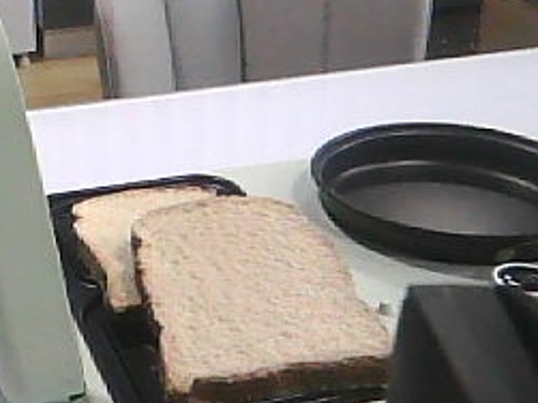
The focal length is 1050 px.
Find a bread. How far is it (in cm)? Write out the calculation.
Pixel: (258, 314)
Edges: (148, 311), (352, 284)
Size in pixels = √((352 - 148)² + (311 - 284)²) = 206 px
Real size ≈ 9.8 cm
Distance from the camera = focal length · real size / size in pixels = 1050 · 9.8 / 206 = 50.0 cm
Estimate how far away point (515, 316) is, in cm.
10.0
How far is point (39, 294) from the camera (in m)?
0.388
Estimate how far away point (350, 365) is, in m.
0.456
